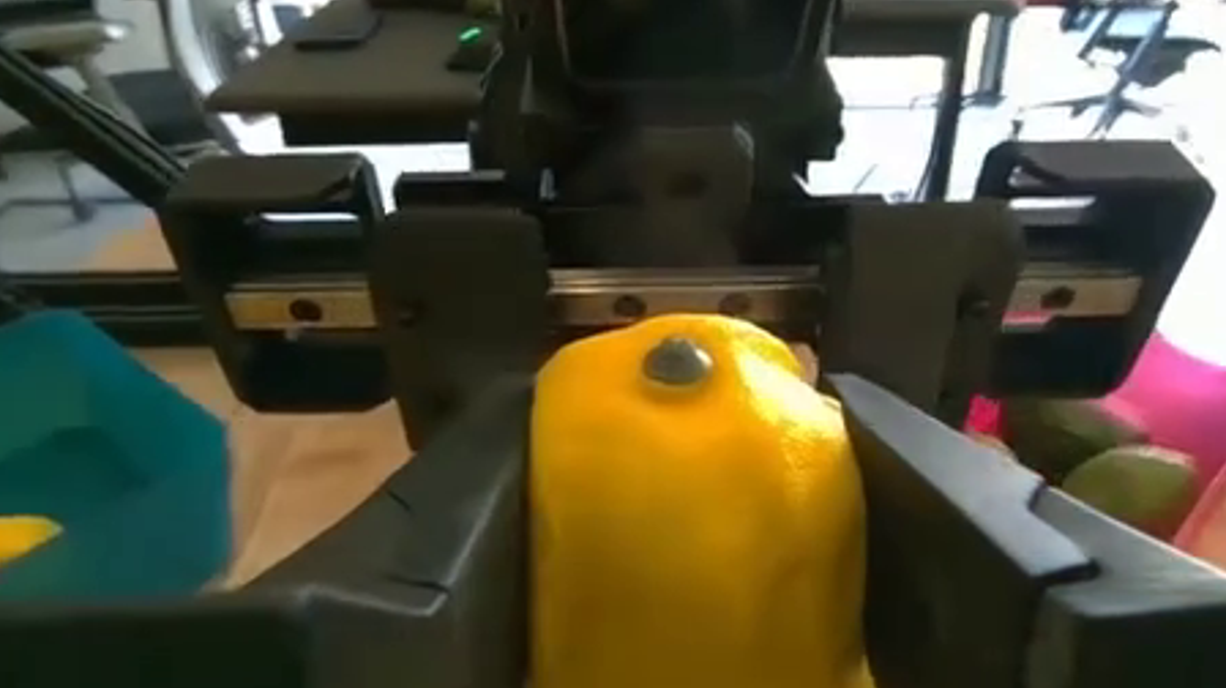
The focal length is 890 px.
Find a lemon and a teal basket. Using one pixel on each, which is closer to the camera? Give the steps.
Lemon: pixel (697, 495), depth ≈ 8.2 cm
Teal basket: pixel (23, 424), depth ≈ 46.8 cm
Depths: 8.2 < 46.8
Answer: lemon
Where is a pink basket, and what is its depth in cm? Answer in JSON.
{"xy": [1200, 402], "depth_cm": 42.5}
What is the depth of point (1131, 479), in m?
0.367
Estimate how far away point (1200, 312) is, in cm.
231.4
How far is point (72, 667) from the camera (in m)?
0.035
